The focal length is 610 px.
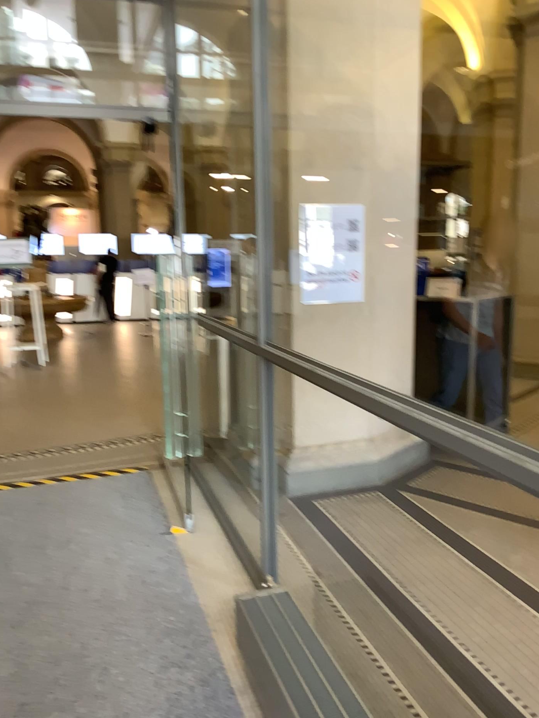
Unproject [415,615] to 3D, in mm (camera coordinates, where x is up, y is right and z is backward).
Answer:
(-1000, 571, -2395)

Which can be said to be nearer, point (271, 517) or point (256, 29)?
point (271, 517)

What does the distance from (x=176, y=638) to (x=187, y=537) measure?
900 millimetres

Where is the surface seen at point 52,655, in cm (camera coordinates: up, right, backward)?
(-114, -83, -235)

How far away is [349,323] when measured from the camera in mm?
3977

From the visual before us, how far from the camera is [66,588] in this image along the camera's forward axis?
2.82 m

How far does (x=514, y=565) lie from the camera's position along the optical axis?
295 centimetres

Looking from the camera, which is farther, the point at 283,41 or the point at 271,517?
the point at 283,41

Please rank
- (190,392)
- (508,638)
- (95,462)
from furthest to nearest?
(95,462) > (190,392) > (508,638)

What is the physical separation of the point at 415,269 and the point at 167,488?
2.34m

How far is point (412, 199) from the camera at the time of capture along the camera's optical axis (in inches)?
172

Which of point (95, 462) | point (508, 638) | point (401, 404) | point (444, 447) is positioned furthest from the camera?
point (95, 462)

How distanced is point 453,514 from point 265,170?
7.62 feet

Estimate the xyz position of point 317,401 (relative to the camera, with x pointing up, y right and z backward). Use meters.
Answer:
(-0.28, 0.31, -3.99)

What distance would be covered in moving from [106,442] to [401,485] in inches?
91.0

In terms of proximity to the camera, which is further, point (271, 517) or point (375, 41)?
point (375, 41)

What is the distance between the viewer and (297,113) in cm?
370

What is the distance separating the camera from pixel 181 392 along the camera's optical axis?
350 centimetres

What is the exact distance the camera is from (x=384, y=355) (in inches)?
167

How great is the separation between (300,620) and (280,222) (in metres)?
2.56

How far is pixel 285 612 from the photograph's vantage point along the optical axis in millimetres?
2068

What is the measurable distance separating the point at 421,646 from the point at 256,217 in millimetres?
2300

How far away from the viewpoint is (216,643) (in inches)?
94.0
